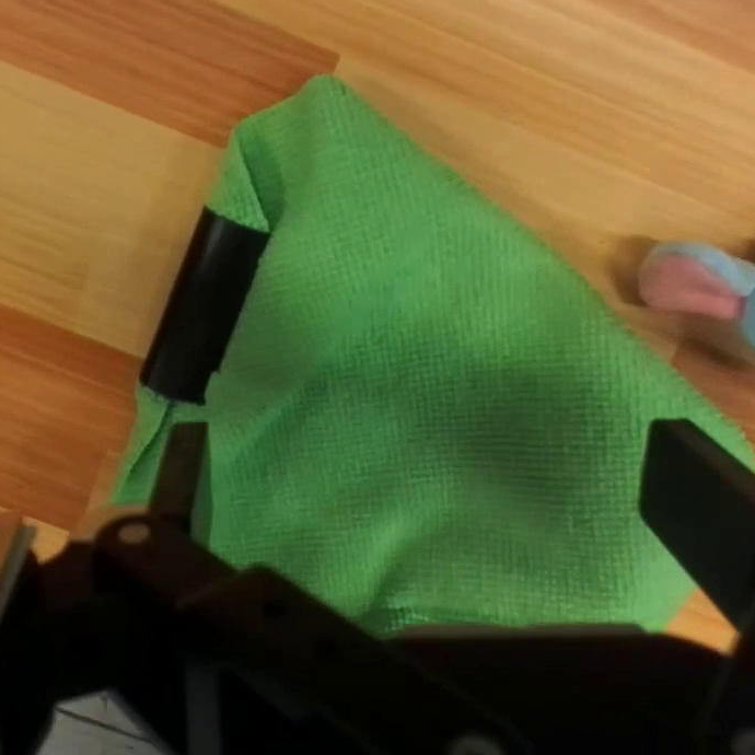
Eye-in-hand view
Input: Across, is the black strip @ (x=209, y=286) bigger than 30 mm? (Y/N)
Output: N
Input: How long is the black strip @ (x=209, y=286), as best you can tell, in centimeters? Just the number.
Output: 5.0
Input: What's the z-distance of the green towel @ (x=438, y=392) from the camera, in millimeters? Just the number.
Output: 207
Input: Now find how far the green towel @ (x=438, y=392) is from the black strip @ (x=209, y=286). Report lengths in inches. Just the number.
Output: 2.6
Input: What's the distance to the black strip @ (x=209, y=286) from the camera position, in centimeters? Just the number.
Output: 20.8
